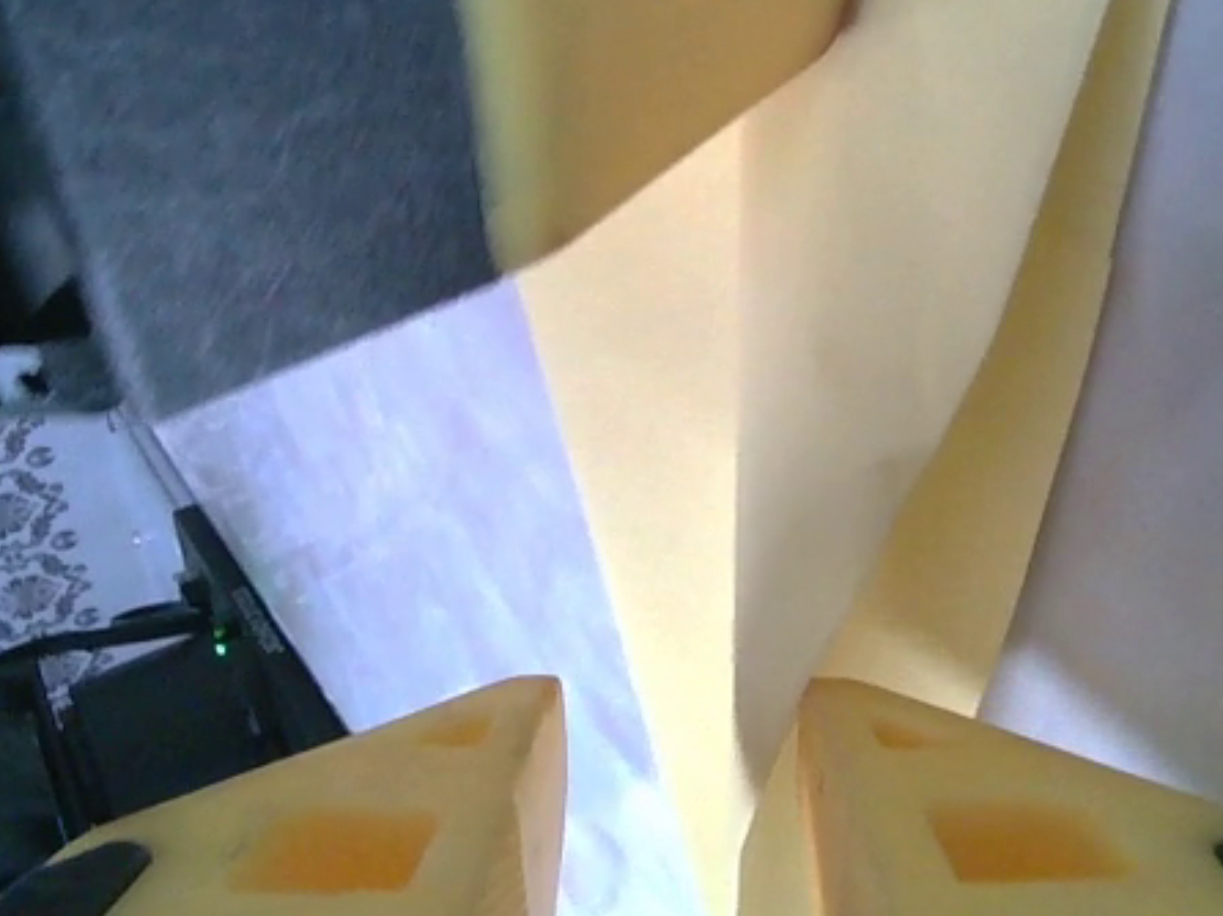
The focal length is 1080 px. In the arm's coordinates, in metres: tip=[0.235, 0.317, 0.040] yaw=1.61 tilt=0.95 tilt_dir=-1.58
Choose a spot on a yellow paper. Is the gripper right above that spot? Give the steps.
Yellow paper: at (766, 341)
Spot straight below the gripper: (907, 610)
Gap right in the picture ≈ -0.023 m
Gap up in the picture ≈ 0.021 m
Picture right, in the arm's axes = (cos(yaw), sin(yaw)) = (cos(1.61), sin(1.61)) = (-0.039, 0.999)
Picture up, in the arm's axes = (-sin(yaw), cos(yaw)) = (-0.999, -0.039)
Move = gap right × picture right + gap up × picture up = -0.023 × (-0.039, 0.999) + 0.021 × (-0.999, -0.039) = (-0.020, -0.024) m
Target = tip + move = (0.235, 0.317) + (-0.020, -0.024) = (0.215, 0.293) m
Length of the move = √((-0.020)² + (-0.024)²) = 0.031 m
Lined up (within 0.02 m)? 0.031 ≥ 0.02, so no
